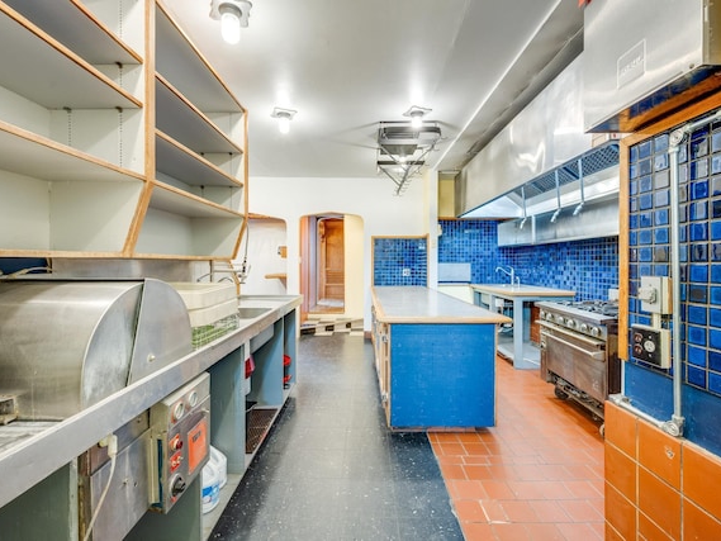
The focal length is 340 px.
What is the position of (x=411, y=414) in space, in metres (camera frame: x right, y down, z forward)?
(0.38, 1.09, 2.54)

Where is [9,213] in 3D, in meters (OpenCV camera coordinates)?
(-1.40, -0.23, 1.35)

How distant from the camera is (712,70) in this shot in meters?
0.88

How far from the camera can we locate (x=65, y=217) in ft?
5.02

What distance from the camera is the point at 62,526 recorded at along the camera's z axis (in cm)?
87

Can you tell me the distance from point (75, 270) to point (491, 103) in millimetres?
3337

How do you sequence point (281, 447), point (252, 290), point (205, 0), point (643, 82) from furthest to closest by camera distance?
point (252, 290), point (281, 447), point (205, 0), point (643, 82)

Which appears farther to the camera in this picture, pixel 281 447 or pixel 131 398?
pixel 281 447

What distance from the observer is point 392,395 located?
2.54 m

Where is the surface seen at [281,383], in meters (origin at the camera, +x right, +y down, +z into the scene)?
(-0.70, 1.00, 2.98)

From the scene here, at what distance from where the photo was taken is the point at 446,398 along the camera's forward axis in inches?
99.5

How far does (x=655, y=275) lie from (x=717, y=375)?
1.17ft

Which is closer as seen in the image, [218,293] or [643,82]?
[643,82]

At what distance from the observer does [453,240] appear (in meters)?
5.76

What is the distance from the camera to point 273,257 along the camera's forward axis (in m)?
7.49

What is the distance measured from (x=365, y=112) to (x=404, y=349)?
2328mm

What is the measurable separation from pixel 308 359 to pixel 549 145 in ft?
12.1

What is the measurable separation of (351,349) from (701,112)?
181 inches

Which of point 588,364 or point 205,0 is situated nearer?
point 205,0

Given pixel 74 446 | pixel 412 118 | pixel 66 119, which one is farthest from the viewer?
pixel 412 118

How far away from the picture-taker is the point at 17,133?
97 centimetres

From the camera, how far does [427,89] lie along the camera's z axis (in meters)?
2.91

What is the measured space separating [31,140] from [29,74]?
0.51 meters
